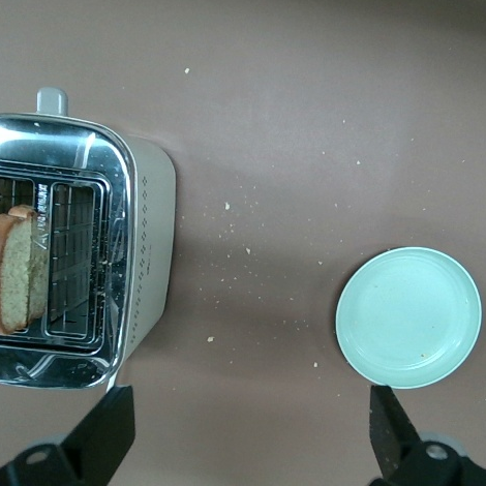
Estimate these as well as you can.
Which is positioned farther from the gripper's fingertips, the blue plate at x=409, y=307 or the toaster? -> the blue plate
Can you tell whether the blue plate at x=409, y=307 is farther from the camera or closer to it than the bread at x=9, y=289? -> farther
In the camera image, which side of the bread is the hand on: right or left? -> right
